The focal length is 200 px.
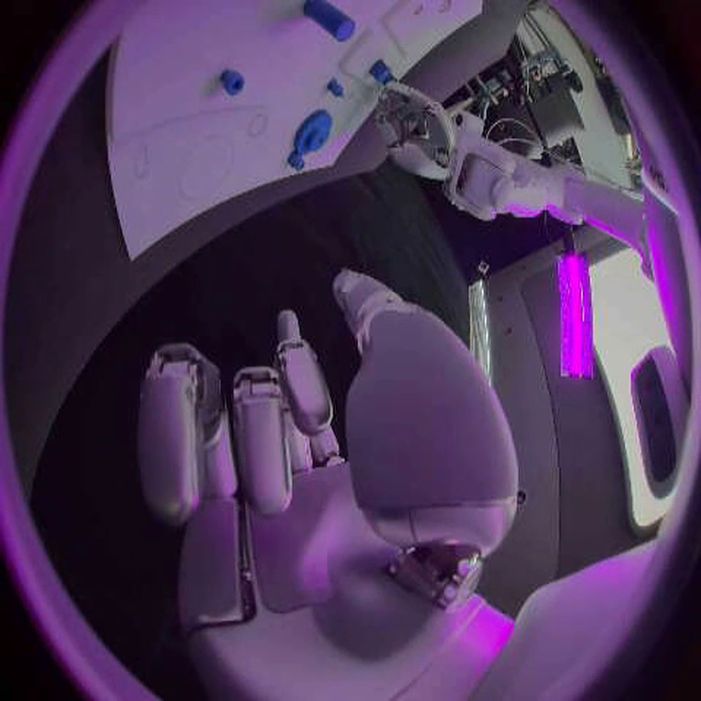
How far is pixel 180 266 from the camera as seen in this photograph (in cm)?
21.0

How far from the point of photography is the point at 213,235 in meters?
0.245

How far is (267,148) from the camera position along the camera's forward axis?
0.180 m

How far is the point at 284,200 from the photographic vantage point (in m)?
0.352

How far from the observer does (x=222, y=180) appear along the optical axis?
0.164 m

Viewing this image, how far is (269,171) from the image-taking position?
0.222m
